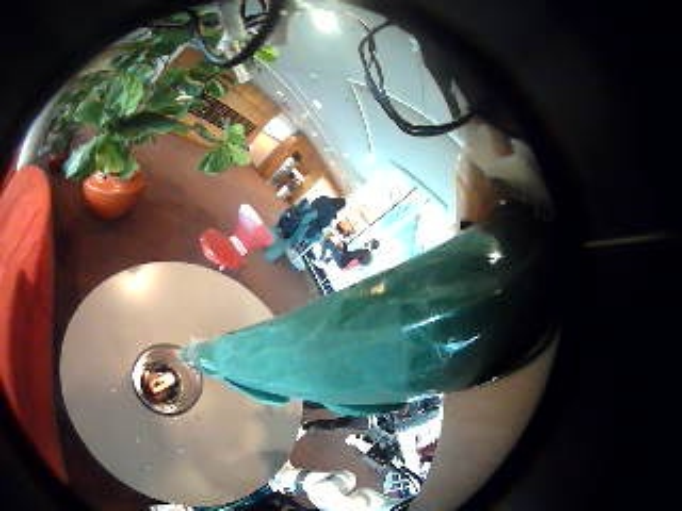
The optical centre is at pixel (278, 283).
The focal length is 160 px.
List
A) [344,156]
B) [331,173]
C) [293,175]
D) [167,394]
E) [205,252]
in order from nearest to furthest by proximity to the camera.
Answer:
[167,394], [205,252], [344,156], [331,173], [293,175]

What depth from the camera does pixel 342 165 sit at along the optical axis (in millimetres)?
3726

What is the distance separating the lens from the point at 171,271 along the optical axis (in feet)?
1.825

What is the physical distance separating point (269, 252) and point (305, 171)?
399.5cm

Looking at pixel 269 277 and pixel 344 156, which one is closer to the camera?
pixel 269 277

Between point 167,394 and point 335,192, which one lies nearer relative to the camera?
point 167,394

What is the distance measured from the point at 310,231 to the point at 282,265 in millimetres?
809

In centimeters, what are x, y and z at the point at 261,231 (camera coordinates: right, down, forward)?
(-15.4, -47.4, 139.2)

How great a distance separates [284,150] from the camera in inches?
174.18

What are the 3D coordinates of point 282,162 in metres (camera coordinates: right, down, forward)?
(0.152, -4.278, 4.798)

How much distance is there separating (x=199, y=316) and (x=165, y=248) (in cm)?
135.5

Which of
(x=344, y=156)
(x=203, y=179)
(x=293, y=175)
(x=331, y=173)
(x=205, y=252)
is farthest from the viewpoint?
(x=293, y=175)

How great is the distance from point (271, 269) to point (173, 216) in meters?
1.656

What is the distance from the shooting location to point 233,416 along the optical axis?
0.409 meters

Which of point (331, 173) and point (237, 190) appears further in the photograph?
point (331, 173)

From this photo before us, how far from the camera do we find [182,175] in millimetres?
2367

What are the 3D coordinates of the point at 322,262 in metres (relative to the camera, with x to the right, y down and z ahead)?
(0.979, -0.449, 3.398)

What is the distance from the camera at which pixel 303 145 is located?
4.201 m

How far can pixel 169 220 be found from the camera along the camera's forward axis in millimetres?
1654

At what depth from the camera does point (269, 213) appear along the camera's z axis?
400.7 cm

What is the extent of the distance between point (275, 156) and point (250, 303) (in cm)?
596.2

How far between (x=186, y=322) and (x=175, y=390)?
0.252m

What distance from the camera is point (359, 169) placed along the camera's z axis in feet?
11.306
